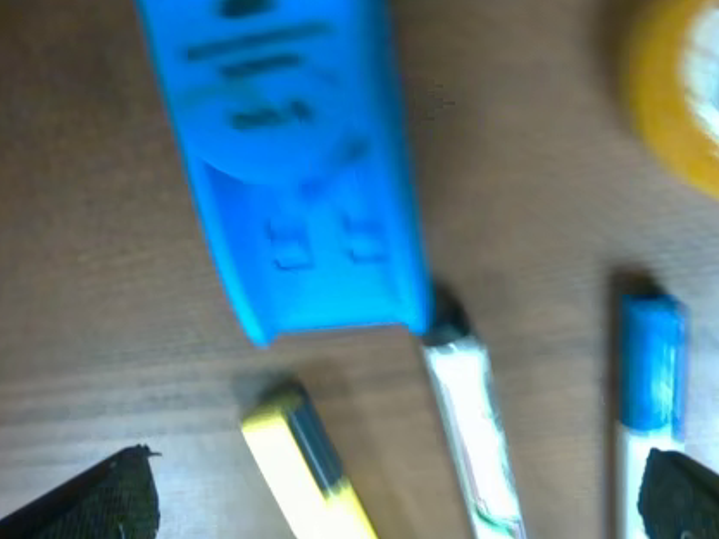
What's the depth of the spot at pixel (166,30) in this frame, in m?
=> around 0.130 m
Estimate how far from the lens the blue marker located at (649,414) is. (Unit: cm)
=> around 14.5 cm
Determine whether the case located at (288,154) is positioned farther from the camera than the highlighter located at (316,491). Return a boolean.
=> false
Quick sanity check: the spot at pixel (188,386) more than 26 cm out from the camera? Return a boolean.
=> false
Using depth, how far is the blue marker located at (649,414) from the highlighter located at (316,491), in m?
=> around 0.102 m
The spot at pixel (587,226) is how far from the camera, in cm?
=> around 14.7 cm
